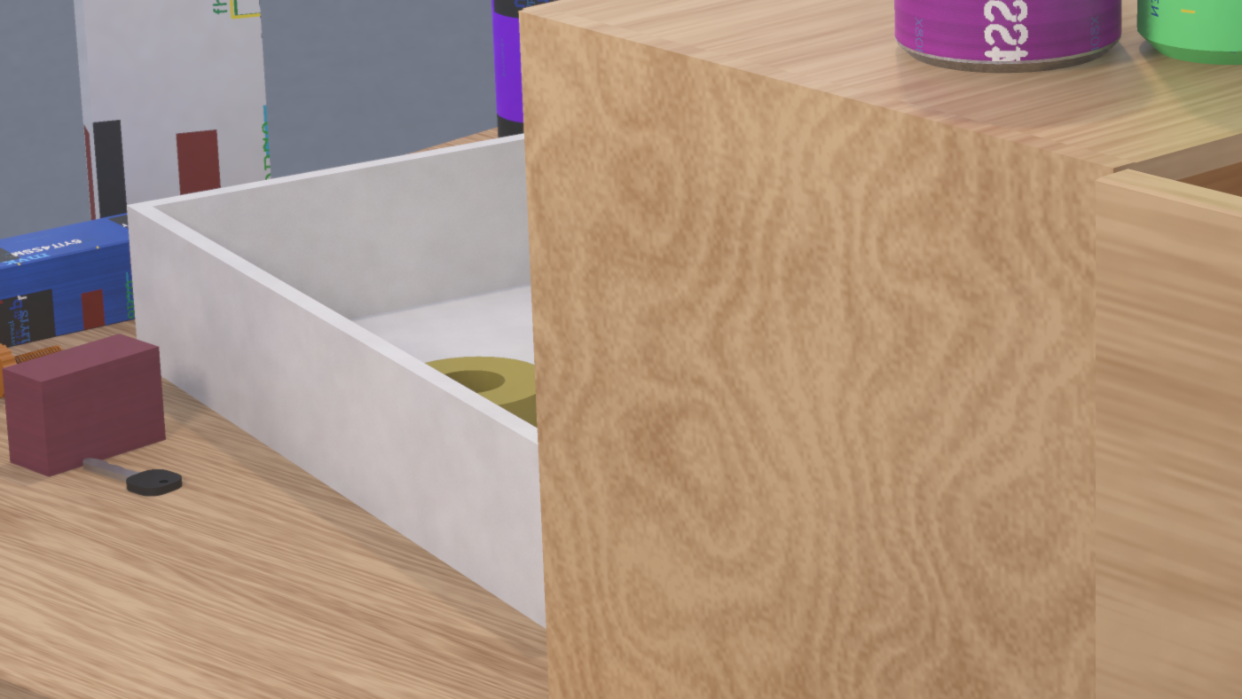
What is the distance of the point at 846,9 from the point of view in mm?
1453

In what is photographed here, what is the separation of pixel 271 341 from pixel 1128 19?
20.35 inches

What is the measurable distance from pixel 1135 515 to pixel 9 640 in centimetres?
54.1

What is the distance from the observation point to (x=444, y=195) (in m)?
2.007

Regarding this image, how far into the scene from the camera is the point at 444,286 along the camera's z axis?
79.51 inches

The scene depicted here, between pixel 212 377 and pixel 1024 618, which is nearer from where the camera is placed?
pixel 1024 618

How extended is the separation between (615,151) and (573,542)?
15.4cm

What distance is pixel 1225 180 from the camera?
5.630 feet

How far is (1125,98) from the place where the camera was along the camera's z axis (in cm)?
132.8

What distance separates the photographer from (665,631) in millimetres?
1480

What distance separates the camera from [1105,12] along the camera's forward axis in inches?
53.86

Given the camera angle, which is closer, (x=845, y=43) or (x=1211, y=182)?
(x=845, y=43)

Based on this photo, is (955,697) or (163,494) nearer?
(955,697)

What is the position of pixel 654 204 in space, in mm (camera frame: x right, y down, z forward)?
(11, -49, 1430)

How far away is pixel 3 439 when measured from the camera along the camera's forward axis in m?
1.861

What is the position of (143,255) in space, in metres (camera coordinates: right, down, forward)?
(-0.217, -0.043, 1.929)

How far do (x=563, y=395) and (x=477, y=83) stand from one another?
11.761ft
